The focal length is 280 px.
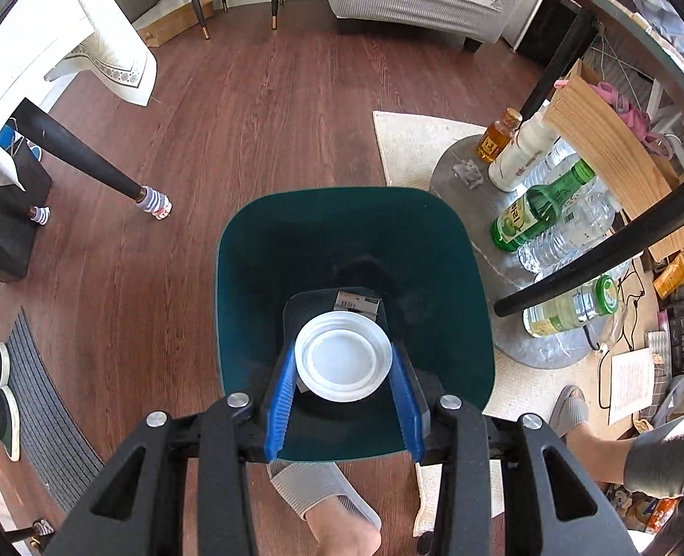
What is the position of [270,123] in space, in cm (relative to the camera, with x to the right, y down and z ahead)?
(-18.0, -38.6, 61.8)

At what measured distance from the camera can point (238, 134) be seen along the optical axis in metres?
0.602

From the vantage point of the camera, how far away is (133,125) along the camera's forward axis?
0.605m

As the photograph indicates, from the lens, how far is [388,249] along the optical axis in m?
0.368

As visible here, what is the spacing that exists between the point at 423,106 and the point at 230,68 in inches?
24.91

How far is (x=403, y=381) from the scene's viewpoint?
92 mm

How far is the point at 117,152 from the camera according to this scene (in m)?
0.573

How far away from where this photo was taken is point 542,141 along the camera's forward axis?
1.028ft

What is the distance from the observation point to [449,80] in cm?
74.8

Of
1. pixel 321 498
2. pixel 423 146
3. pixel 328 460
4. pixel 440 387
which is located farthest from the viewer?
pixel 423 146

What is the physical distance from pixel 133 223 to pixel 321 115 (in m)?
0.529

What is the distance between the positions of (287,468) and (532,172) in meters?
0.640

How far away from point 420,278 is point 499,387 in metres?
0.327

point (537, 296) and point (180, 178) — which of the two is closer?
point (537, 296)

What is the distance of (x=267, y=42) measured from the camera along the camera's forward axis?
0.755 meters

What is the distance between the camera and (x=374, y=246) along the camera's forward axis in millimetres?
364

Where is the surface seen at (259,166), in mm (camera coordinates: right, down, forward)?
(-183, -248, 577)

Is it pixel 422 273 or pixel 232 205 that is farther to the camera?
pixel 232 205

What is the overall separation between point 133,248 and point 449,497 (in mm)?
673

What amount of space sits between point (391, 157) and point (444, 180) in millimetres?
209

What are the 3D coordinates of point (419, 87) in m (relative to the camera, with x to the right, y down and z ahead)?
(0.240, -0.587, 0.711)

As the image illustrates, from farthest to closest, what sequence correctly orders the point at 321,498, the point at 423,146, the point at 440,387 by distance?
the point at 423,146, the point at 321,498, the point at 440,387
